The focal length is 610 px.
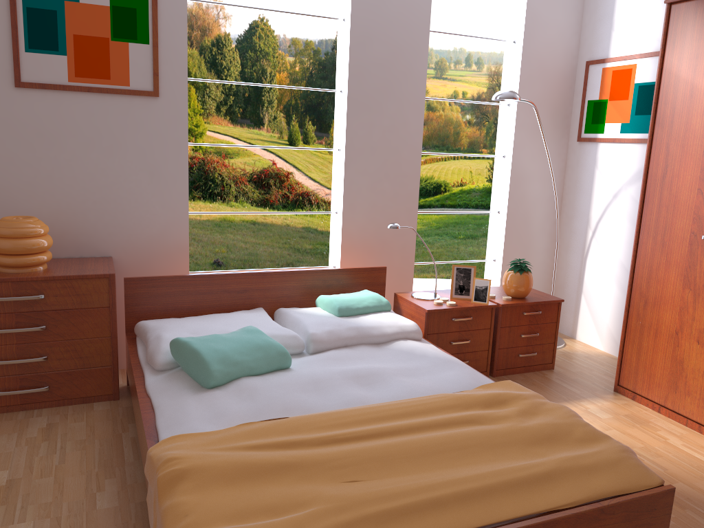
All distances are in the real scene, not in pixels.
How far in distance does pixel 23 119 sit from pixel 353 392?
2034 mm

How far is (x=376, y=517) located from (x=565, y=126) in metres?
3.34

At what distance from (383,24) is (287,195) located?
7.81 feet

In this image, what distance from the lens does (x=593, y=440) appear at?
2.01 meters

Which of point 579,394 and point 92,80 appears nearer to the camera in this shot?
point 92,80

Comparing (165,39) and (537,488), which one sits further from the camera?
(165,39)

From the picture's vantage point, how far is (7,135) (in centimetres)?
288

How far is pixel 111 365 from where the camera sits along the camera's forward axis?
2.87 metres

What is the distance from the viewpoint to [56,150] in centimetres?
297

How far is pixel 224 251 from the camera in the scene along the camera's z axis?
5516 mm

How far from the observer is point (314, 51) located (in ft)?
17.8

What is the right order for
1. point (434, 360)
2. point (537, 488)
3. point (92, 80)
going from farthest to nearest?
point (92, 80), point (434, 360), point (537, 488)

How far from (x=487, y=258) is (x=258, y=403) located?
2528mm

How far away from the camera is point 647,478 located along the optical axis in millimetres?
1827

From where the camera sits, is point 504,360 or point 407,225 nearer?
point 504,360

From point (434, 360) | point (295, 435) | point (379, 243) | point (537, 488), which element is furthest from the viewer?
point (379, 243)

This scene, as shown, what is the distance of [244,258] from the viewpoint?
5597 millimetres

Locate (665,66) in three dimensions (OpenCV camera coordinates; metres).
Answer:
(1.51, -0.95, 2.94)

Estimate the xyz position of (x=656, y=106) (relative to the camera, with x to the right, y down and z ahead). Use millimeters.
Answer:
(1501, -777, 3002)

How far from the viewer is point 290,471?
1.74 meters

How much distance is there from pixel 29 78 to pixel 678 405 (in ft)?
11.4

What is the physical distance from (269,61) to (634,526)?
15.2ft

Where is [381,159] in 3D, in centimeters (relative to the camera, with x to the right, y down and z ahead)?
(18, -62, 366)
